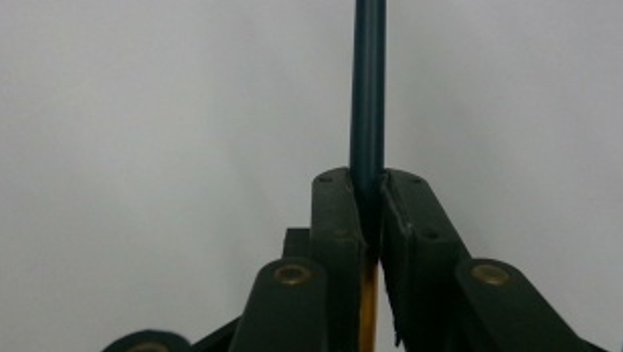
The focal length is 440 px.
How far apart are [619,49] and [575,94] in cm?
2.8

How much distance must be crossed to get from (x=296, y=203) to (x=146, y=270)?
6.1 centimetres

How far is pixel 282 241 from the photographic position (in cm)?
16.7

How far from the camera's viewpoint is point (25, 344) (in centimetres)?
16.1

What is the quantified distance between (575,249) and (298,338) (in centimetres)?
15.8

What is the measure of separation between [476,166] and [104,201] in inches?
5.65

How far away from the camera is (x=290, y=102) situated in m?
0.17

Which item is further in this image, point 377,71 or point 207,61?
point 207,61

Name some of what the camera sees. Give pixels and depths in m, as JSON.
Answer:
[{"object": "stick", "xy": [367, 59], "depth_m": 0.088}]

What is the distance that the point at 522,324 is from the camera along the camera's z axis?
0.05 meters

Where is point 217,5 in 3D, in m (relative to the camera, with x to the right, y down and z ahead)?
(-0.037, -0.069, 0.178)

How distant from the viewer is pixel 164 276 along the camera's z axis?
16.5 centimetres

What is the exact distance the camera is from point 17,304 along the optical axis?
16.3 cm

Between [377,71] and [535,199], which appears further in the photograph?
[535,199]

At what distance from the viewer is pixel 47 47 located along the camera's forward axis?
0.575 ft

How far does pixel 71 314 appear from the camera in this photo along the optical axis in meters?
0.16

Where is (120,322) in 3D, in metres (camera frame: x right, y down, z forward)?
(-0.070, 0.054, 0.163)
